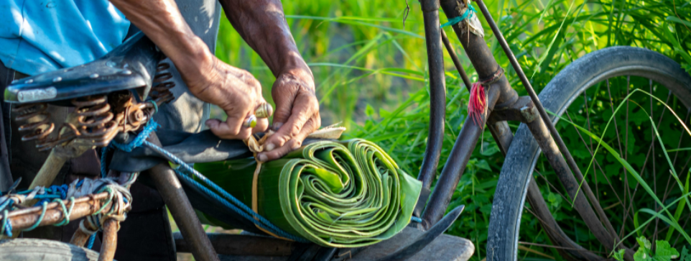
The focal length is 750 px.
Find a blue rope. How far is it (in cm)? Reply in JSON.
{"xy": [204, 180], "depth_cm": 126.4}
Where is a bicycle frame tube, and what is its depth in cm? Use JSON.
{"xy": [457, 163], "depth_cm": 159.2}
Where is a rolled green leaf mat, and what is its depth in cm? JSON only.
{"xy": [324, 191], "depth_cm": 129.5}
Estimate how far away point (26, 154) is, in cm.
137.7
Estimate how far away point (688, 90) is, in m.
1.822
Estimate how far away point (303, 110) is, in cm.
140.3
